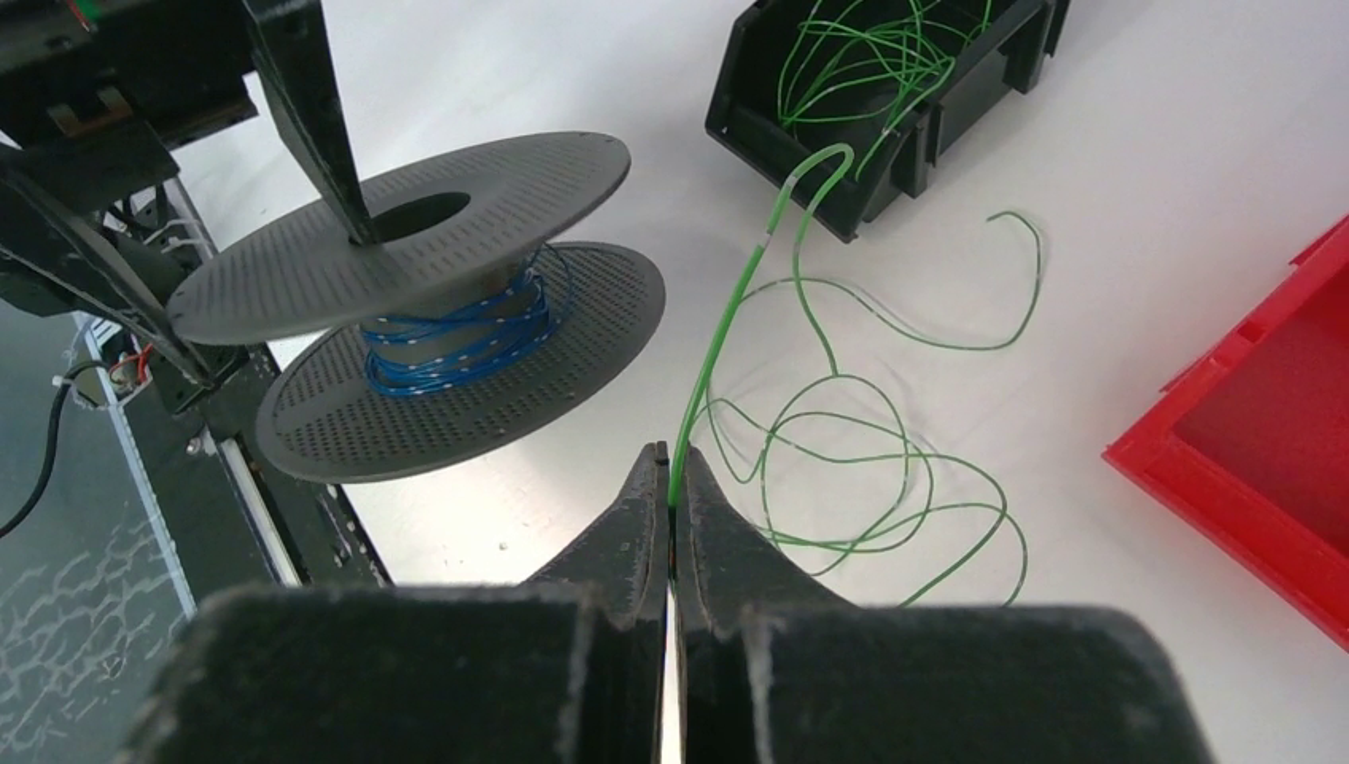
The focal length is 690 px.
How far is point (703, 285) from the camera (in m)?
0.415
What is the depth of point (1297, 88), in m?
0.355
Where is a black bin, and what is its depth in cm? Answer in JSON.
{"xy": [999, 59], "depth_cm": 35.7}
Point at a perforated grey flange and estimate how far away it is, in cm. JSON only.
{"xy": [293, 282], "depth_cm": 24.4}
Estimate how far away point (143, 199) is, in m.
0.573
